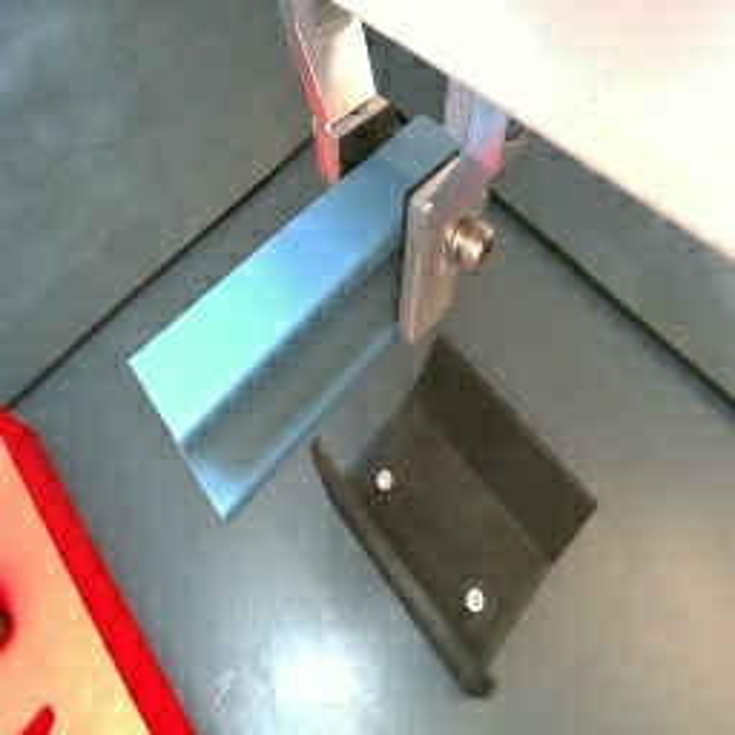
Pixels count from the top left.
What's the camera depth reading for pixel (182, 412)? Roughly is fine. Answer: 0.10 m
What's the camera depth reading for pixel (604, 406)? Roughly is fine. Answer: 0.31 m
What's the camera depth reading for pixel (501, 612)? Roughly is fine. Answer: 0.26 m
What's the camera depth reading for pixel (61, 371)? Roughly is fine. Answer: 0.35 m
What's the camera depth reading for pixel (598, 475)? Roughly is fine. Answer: 0.29 m
